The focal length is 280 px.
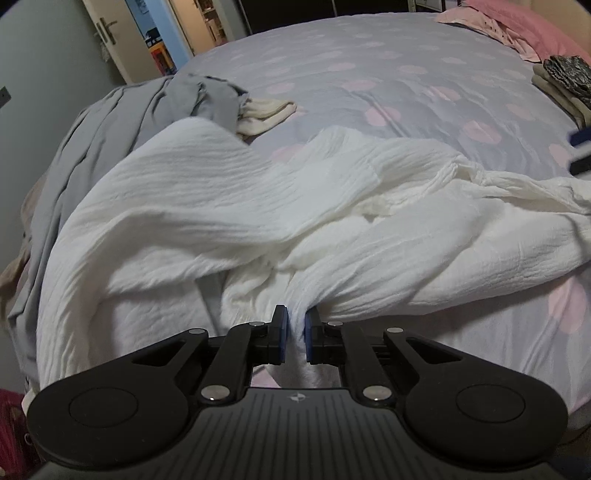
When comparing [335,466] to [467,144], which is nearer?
[335,466]

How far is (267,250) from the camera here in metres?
0.20

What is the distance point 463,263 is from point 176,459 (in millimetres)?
188

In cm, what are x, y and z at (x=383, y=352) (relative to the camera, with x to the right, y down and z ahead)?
(3.0, 3.8, 8.7)

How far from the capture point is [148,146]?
0.21 m

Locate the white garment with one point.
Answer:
(259, 207)

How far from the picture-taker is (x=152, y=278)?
16.1cm

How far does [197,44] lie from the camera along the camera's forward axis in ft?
8.38

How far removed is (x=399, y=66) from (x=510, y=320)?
2.021 feet

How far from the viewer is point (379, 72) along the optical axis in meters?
0.53

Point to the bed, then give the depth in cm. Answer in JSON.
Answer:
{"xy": [369, 74], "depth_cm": 53.0}

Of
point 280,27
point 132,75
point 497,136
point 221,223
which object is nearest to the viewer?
point 221,223

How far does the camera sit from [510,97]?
0.40m

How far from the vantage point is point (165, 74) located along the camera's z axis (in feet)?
8.65

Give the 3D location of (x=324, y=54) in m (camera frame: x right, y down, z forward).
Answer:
(0.079, -0.557, 0.672)

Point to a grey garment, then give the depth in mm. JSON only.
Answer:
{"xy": [148, 107], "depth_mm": 280}

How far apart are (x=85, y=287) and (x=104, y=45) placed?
78.43 inches

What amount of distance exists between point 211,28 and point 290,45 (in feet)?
10.27

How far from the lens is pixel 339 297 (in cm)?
15.3

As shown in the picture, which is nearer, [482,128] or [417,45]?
[482,128]
